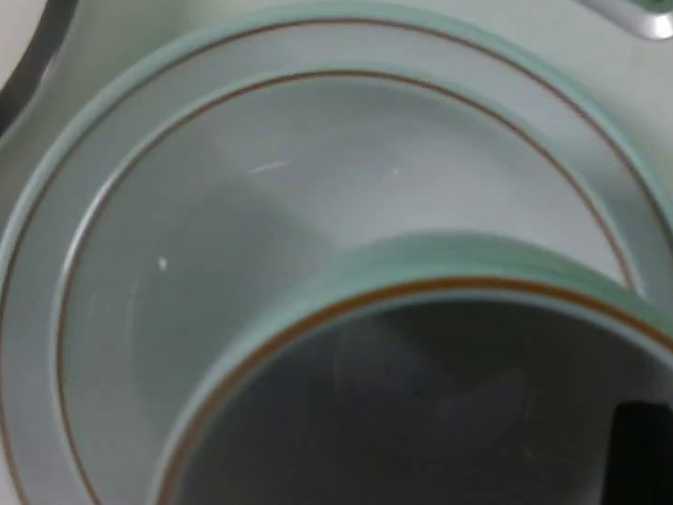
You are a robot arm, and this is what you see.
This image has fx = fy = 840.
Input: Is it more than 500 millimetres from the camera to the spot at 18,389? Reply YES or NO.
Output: NO
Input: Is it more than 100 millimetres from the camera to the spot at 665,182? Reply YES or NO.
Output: YES
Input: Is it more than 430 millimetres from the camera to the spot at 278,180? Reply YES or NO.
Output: NO
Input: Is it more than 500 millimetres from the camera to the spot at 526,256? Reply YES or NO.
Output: NO
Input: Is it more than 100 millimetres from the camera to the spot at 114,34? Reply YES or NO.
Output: YES
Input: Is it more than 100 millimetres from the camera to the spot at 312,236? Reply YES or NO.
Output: YES
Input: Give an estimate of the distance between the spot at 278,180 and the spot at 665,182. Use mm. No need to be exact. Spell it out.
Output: one hundred nine millimetres
